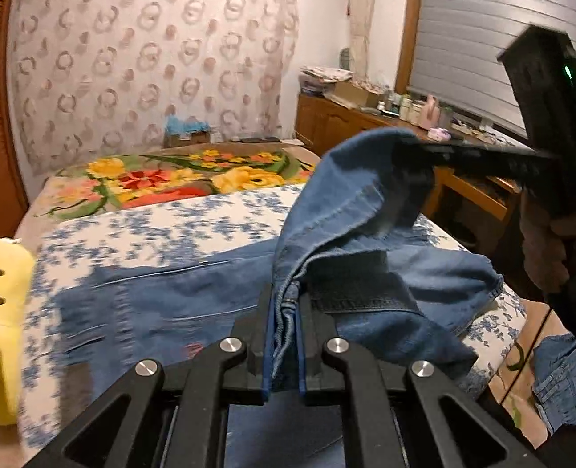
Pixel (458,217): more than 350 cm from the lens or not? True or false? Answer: False.
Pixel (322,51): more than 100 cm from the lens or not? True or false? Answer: True.
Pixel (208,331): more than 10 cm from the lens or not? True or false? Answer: True.
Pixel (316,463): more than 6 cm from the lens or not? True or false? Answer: True.
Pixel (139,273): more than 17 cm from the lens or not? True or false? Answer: True.
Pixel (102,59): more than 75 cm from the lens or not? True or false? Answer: True.
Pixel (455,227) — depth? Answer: 146 cm.
